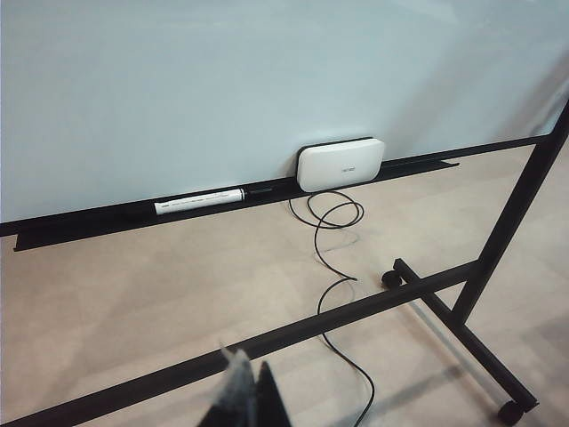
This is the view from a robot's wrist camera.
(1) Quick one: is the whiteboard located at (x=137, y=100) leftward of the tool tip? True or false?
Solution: True.
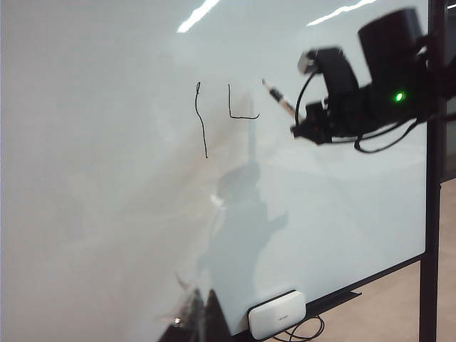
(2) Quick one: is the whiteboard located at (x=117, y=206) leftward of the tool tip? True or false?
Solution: True.
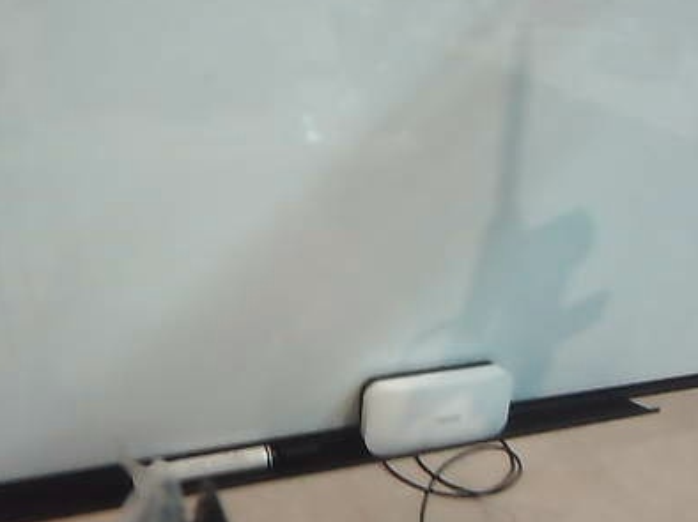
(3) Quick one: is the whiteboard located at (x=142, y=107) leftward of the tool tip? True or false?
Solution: True.
